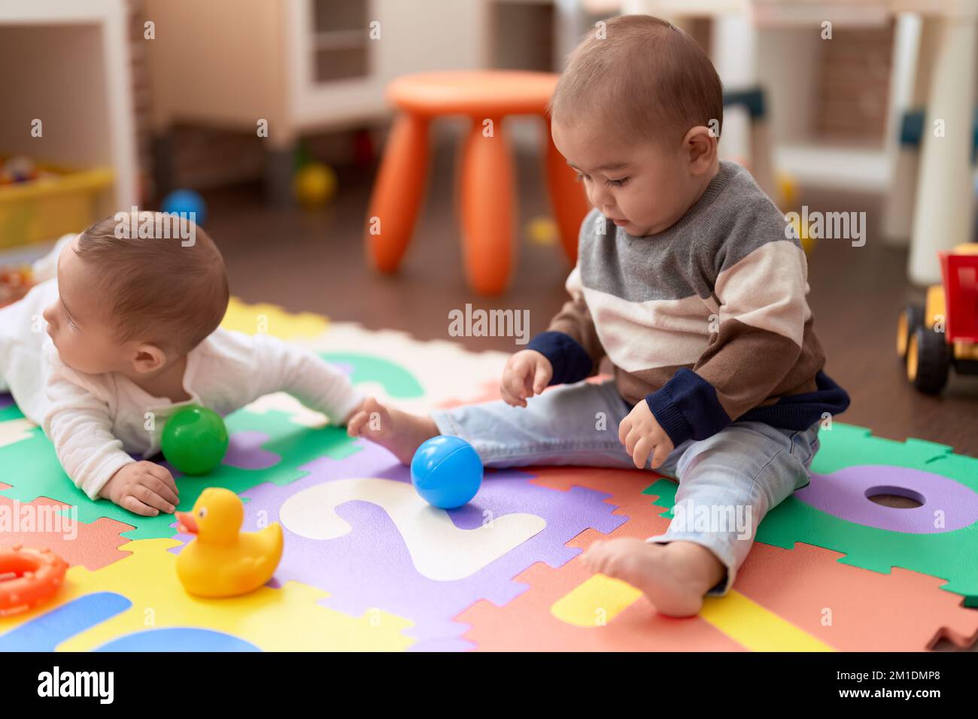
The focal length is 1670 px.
The picture puts pixel 106,471 at a depth of 132 cm.
The distance between the lens and the purple puzzle mat piece @ 388,556 is 124 cm.
Pixel 776,306 sits 123 cm from the camera.
By my estimate, pixel 226,379 is 142 cm from the camera.
Going straight from pixel 776,306 to the purple puzzle mat piece @ 388,556 covers 34 cm.
